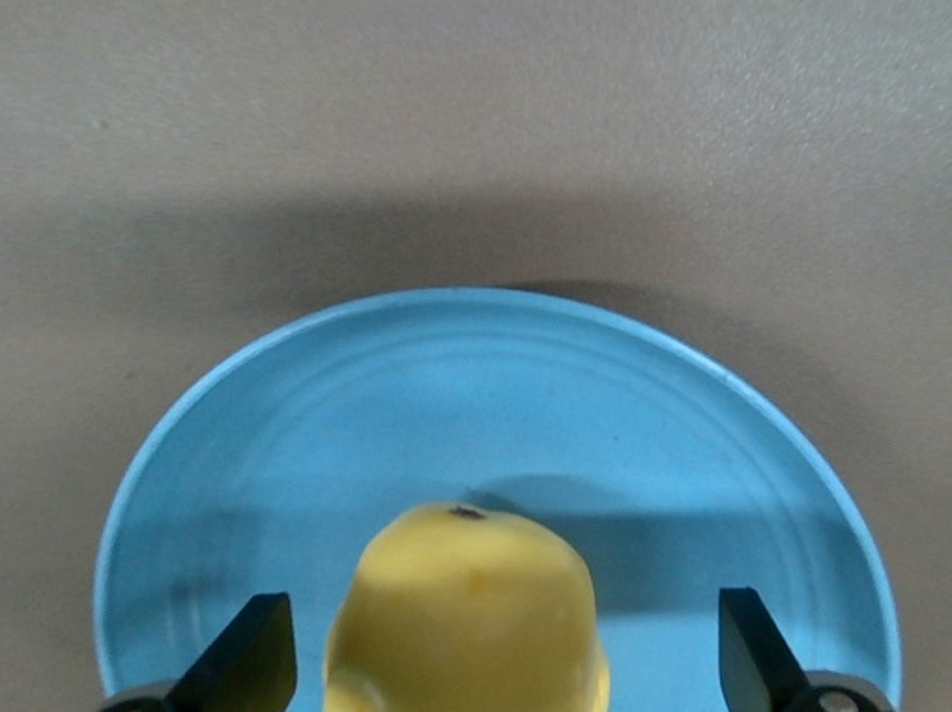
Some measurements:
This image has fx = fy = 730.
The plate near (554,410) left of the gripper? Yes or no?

No

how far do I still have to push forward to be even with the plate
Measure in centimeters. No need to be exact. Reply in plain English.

Close to 2 centimeters.

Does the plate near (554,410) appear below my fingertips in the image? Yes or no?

No.

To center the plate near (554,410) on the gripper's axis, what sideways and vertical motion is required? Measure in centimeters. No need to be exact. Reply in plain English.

Shift 1 centimeter to the right and 4 centimeters up.

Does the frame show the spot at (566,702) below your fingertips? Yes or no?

Yes.

